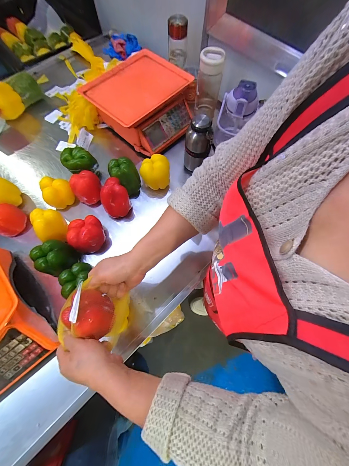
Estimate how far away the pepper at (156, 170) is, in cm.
56.3
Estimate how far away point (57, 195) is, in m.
0.50
